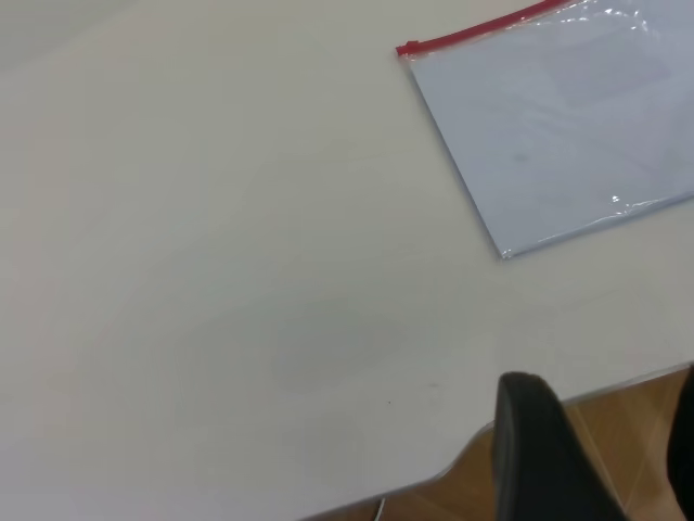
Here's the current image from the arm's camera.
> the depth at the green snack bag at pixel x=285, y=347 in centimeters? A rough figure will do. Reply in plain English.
I'd need a view that shows the green snack bag, and this one doesn't.
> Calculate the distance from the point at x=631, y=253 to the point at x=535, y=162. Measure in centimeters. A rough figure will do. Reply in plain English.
Measured in 3D, the distance from the point at x=631, y=253 to the point at x=535, y=162 is 11 cm.
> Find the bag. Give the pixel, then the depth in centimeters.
x=565, y=129, 56 cm
